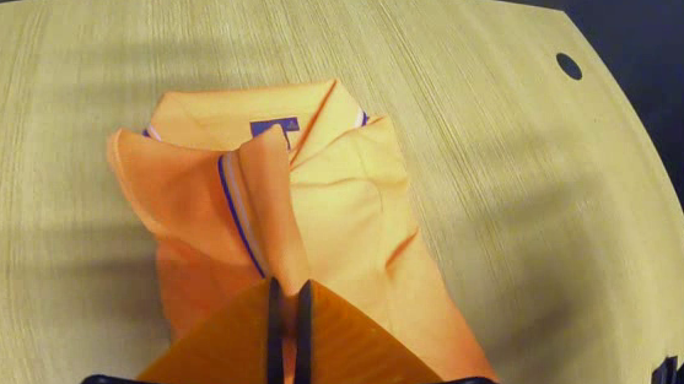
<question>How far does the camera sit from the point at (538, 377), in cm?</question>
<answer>30.8 centimeters</answer>
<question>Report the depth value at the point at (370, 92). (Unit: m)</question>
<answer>0.372 meters</answer>
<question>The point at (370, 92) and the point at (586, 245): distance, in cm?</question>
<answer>31.3 centimeters</answer>
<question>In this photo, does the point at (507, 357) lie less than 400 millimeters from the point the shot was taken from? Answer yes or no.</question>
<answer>Yes</answer>
